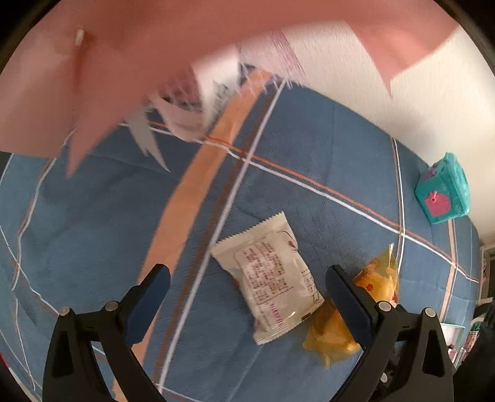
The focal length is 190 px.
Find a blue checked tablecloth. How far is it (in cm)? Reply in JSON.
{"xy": [324, 148], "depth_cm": 18.3}
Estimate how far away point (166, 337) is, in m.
0.12
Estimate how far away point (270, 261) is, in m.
0.13
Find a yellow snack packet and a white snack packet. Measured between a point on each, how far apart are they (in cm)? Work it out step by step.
Yellow snack packet: at (330, 337), depth ≈ 10.9 cm
White snack packet: at (272, 275), depth ≈ 12.6 cm
Gap across the image ≈ 6.7 cm
Depth gap = 12.6 - 10.9 = 1.7 cm
Straight-line distance = √(gap across the image² + depth gap²) = √(6.7² + 1.7²) = 6.9 cm
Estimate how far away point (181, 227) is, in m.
0.14
